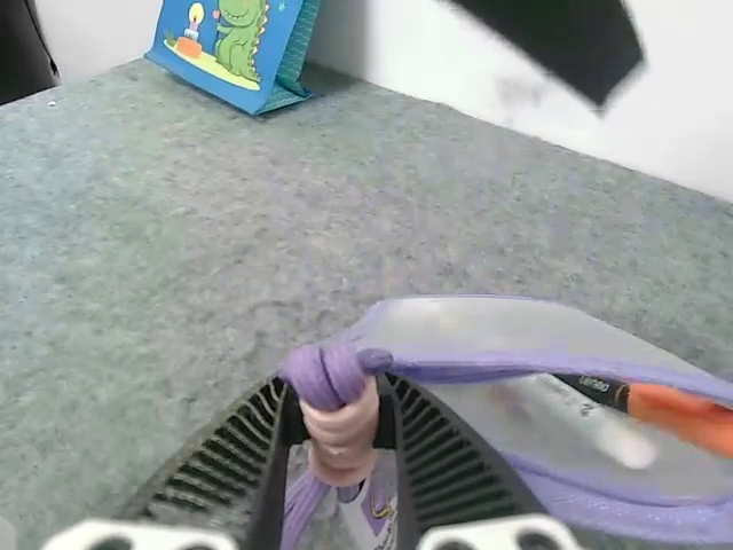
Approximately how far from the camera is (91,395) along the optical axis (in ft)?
0.973

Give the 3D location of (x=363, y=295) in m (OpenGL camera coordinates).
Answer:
(-0.010, -0.013, -0.356)

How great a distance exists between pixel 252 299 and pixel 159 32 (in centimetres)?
41.7

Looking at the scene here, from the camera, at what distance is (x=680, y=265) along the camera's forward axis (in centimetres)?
38.0

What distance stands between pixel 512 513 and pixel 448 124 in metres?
0.497

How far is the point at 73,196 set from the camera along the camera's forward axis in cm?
44.0

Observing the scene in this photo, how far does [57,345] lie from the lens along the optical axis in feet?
1.061

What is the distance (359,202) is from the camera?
43.5 centimetres

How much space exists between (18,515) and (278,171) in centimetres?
31.7

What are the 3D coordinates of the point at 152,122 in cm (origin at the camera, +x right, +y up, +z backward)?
(-23.3, 15.9, -53.7)

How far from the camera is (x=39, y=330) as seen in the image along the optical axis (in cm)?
33.2

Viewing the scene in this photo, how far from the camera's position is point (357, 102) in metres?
0.572

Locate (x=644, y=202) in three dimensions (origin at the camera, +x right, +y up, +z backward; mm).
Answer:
(224, 62, -438)

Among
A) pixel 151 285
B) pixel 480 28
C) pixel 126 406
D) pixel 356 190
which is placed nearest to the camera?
pixel 126 406

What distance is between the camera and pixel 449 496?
8.5 cm

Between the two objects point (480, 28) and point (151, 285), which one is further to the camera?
point (480, 28)

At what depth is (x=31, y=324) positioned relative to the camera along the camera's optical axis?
13.21 inches

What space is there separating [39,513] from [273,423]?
220mm

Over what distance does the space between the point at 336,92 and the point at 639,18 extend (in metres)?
0.312

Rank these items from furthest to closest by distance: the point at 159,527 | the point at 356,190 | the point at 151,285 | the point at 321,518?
the point at 356,190
the point at 151,285
the point at 321,518
the point at 159,527

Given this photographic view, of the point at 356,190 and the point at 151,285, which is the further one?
the point at 356,190

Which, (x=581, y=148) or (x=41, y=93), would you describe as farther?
(x=41, y=93)

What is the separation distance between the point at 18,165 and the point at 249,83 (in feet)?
0.751
